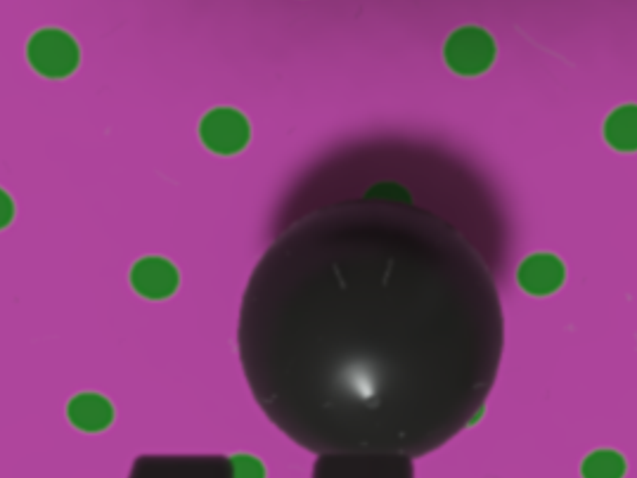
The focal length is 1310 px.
### What's the camera's distance to the ball at 370,330 (cm)?
18.9 centimeters.

### What's the camera's distance to the spot at 413,289 (cm)?
19.1 centimeters.

### What's the camera's distance to the spot at 50,247 (cm)?
23.0 centimeters.

### What's the camera's distance to the spot at 448,289 (cm)?
19.3 centimeters.

### What's the camera's distance to the spot at 200,244 (cm)?
22.9 centimeters.

### What's the camera's distance to the spot at 192,62 (cm)?
21.5 centimeters.

### Find which of the spot at 294,325 and the spot at 571,225 lies farther from the camera.
The spot at 571,225.

